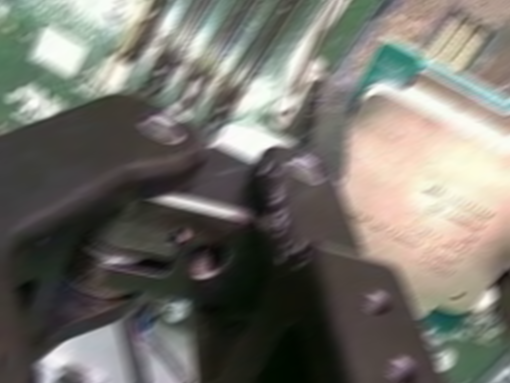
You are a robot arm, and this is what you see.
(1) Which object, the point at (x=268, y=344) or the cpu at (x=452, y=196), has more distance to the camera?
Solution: cpu at (x=452, y=196)
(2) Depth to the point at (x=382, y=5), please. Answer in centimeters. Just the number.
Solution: 22.1
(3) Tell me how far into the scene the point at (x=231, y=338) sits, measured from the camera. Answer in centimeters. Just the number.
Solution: 11.4
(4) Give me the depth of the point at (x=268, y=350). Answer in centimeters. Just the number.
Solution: 9.5
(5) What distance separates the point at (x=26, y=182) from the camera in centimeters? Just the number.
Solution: 8.9
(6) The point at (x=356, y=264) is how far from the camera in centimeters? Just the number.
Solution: 9.3
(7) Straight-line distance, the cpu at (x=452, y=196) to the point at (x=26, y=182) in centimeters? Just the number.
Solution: 8.2
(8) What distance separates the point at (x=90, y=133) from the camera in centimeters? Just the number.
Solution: 10.2
